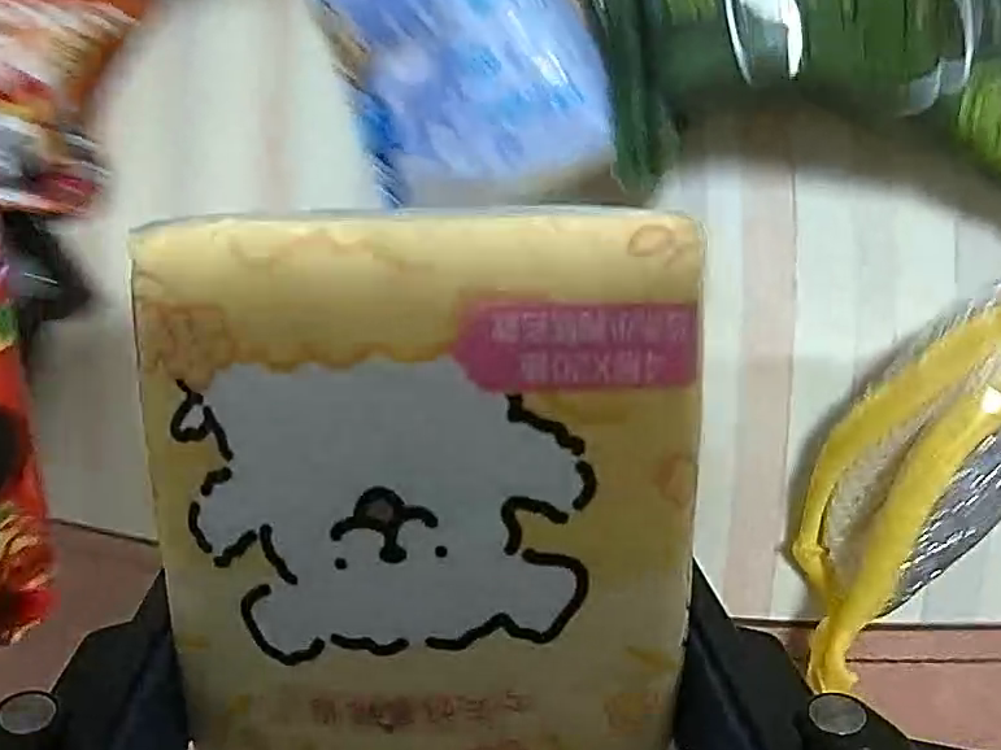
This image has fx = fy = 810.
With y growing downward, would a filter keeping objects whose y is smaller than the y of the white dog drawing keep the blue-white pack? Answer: yes
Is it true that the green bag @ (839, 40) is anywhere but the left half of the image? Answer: yes
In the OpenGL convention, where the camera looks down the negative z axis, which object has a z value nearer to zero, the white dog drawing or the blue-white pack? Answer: the white dog drawing
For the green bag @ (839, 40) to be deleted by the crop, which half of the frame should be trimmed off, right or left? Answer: right
